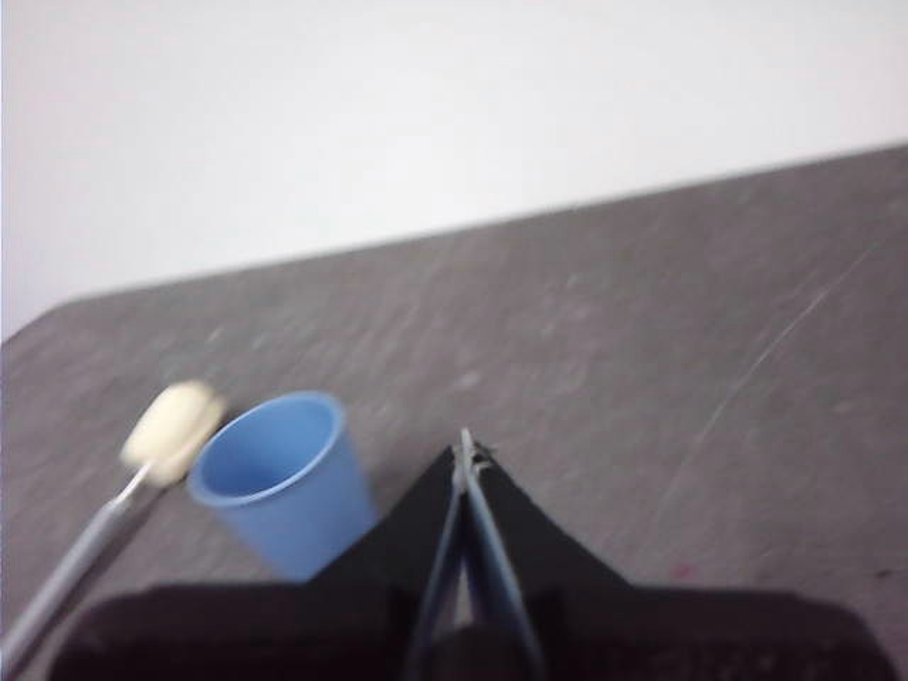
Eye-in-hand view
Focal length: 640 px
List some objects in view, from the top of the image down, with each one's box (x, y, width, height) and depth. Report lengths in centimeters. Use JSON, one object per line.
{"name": "brush with metal handle", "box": [0, 382, 226, 296], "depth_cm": 50.7}
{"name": "blue plastic cup", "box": [189, 392, 188, 188], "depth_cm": 39.1}

